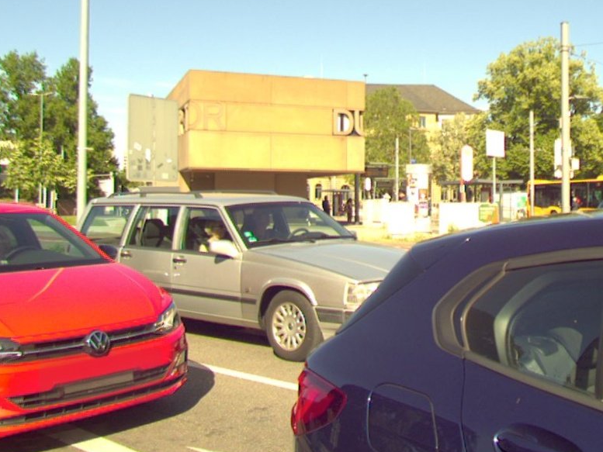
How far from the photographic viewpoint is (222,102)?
3849 cm

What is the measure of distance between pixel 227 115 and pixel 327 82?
5.51 m

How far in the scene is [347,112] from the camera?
4032 cm

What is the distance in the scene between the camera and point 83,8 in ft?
54.8

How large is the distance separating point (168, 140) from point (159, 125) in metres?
0.34

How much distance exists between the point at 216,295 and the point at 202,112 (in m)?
31.6

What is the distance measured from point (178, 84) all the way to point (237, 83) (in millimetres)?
4461

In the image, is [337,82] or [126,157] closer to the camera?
[126,157]

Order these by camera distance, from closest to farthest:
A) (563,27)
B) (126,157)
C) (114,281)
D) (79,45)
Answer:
(114,281), (126,157), (79,45), (563,27)

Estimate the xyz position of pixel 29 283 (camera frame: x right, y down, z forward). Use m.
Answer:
(-1.64, 0.33, 4.99)

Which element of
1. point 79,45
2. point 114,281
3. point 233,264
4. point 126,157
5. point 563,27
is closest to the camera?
point 114,281

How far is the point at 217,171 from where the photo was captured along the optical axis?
38.5 metres

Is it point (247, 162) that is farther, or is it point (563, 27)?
point (247, 162)

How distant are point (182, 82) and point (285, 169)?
6.82 metres

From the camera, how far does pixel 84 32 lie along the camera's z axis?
16.7 meters

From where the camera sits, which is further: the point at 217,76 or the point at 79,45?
the point at 217,76

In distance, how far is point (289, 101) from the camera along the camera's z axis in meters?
39.4

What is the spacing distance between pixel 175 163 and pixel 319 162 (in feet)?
80.3

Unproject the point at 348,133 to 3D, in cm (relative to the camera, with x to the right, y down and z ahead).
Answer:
(245, -475, 4031)

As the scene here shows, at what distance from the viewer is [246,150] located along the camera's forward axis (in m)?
38.9

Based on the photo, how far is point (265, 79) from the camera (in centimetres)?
3908

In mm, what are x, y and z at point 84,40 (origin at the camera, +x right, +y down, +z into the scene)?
(-4534, -3834, 16766)

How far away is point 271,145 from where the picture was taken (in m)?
39.2
